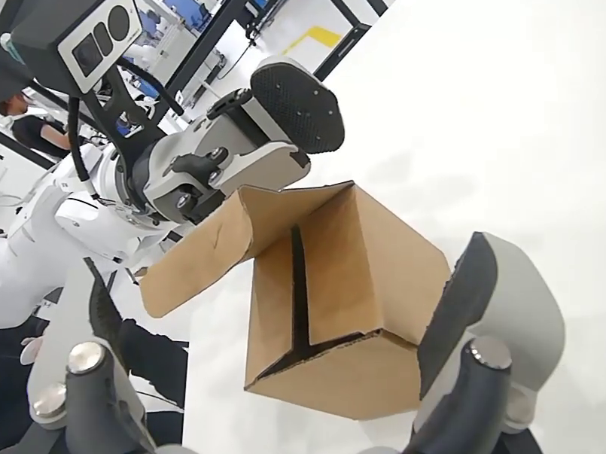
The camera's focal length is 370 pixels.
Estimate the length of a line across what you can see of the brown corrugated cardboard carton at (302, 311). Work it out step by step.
Physical size ≈ 10.9 cm
Endpoints: (245, 385), (384, 207)
Size in the image = sqrt((384 - 245)^2 + (385 - 207)^2) = 226 px
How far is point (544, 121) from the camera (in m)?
0.219
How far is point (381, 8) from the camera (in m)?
0.748
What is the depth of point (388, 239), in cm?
17.8
